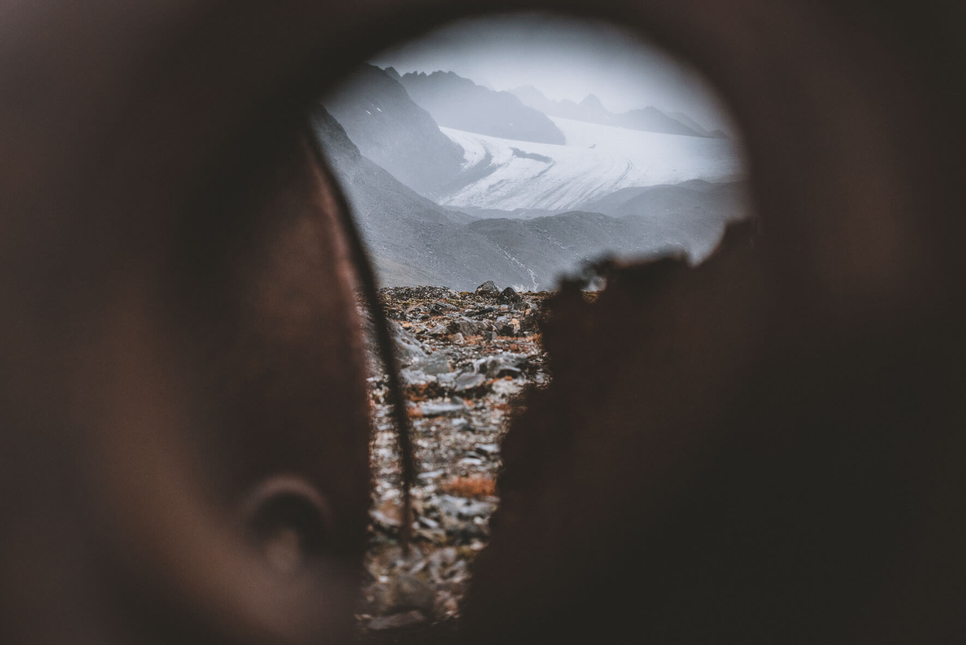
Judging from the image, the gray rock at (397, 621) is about 20 cm long.
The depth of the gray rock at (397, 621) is 209 cm.
